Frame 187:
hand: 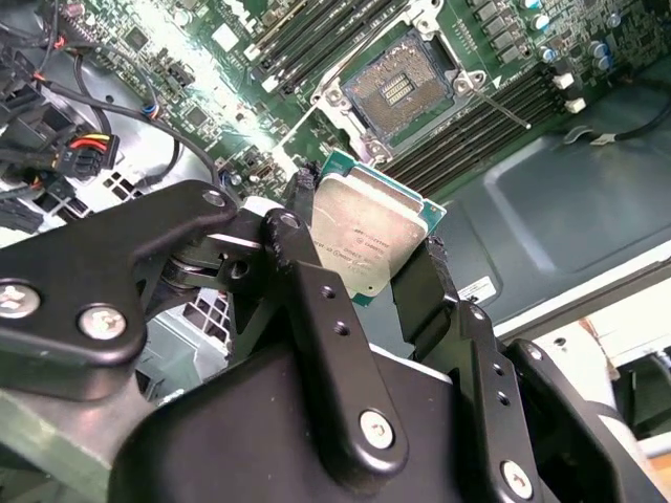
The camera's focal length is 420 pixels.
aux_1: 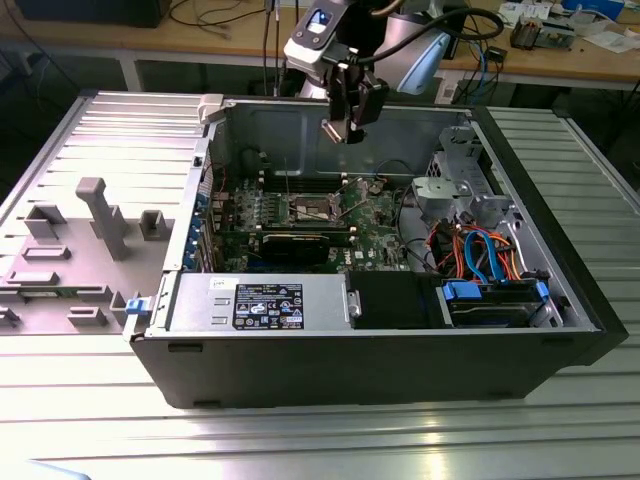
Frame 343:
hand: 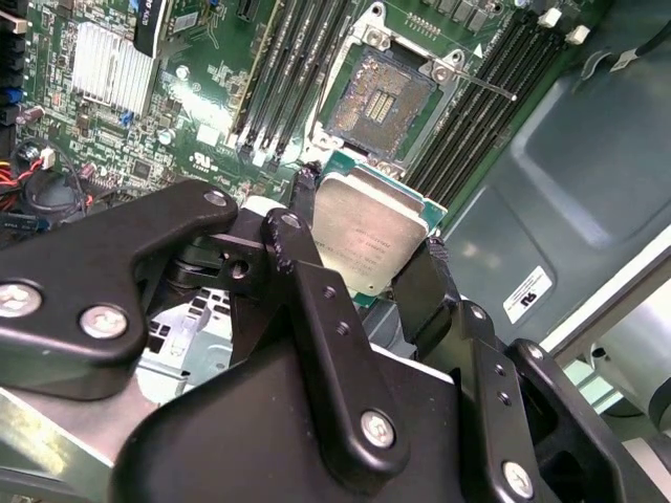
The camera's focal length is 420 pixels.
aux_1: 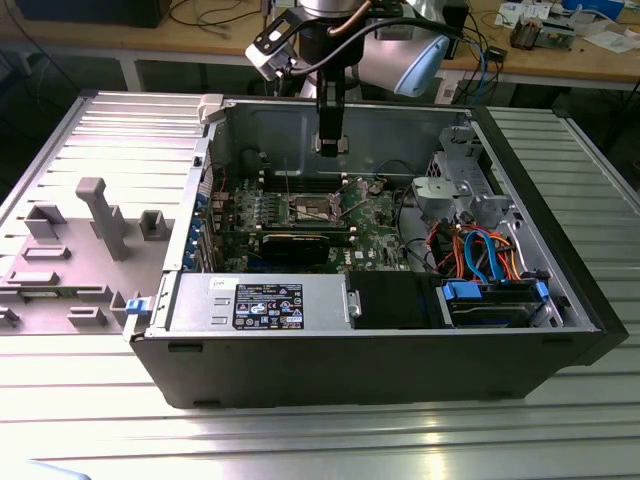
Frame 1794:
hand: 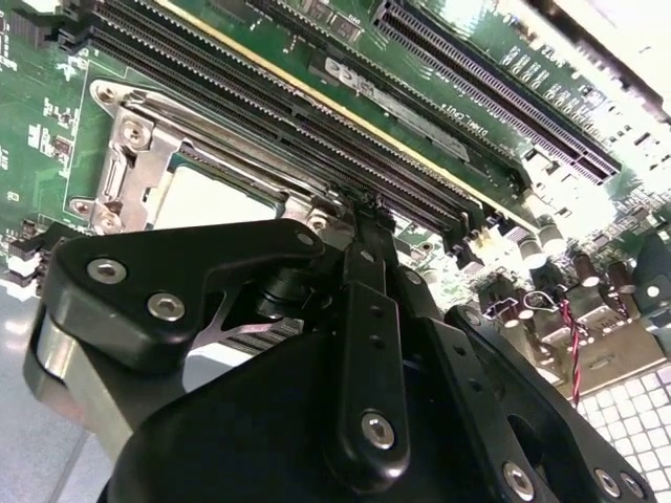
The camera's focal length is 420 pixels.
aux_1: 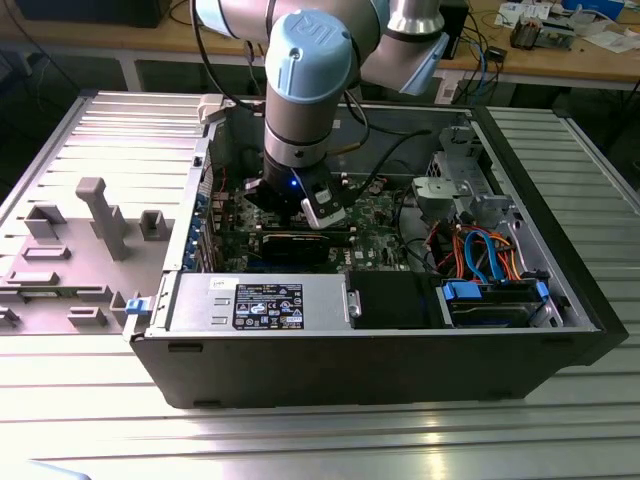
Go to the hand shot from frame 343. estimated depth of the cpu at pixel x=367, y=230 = 15 cm
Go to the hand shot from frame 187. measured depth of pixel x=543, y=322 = 20 cm
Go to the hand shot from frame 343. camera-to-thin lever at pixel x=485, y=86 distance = 26 cm
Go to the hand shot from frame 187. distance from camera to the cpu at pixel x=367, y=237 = 15 cm
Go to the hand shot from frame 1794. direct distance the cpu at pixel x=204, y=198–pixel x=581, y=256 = 15 cm
